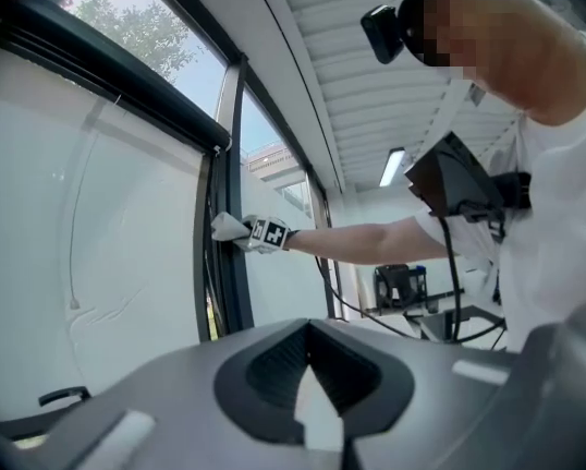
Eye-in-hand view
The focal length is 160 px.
the point at 373,161 depth from viewpoint: 201.7 cm
measured depth of the point at 403,141: 162.9 cm
the point at 379,196 vs the cloth @ 230,228 nearer: The cloth @ 230,228
depth to the post @ 232,288: 40.7 cm
